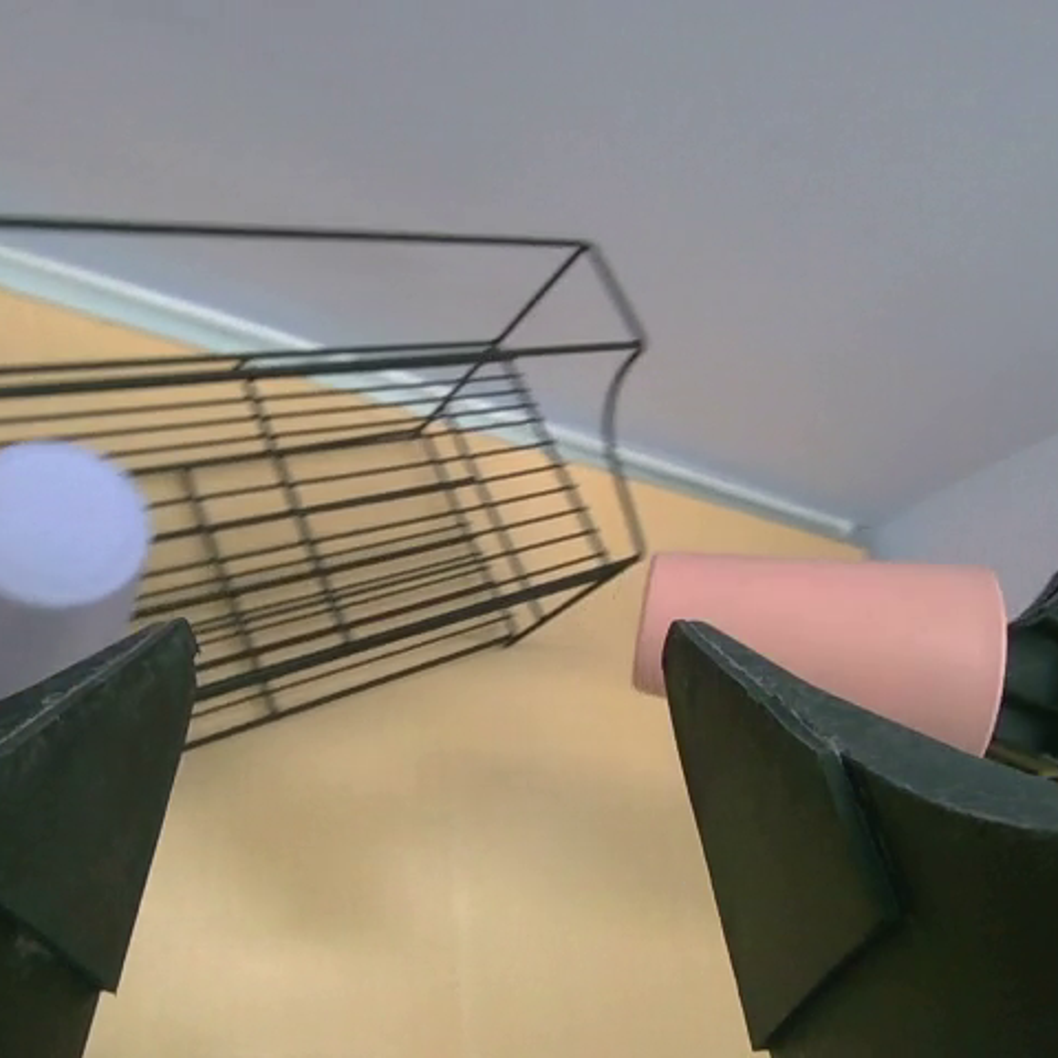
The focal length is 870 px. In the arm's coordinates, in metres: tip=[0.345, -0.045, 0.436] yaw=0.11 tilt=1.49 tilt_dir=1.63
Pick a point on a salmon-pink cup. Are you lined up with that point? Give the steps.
Salmon-pink cup: pixel (893, 638)
Spot straight below the gripper: (47, 955)
Error right in the image ≈ 0.234 m
Error up in the image ≈ 0.084 m
Image right, in the arm's axes = (cos(yaw), sin(yaw)) = (cos(0.11), sin(0.11)) = (0.994, 0.110)
Image up, in the arm's axes = (-sin(yaw), cos(yaw)) = (-0.110, 0.994)
Move = error right × image right + error up × image up = 0.234 × (0.994, 0.110) + 0.084 × (-0.110, 0.994) = (0.223, 0.109) m
Target = tip + move = (0.345, -0.045) + (0.223, 0.109) = (0.568, 0.064) m
Distance to move = √(0.223² + 0.109²) = 0.248 m
Lined up (within 0.02 m)? 0.248 ≥ 0.02, so no
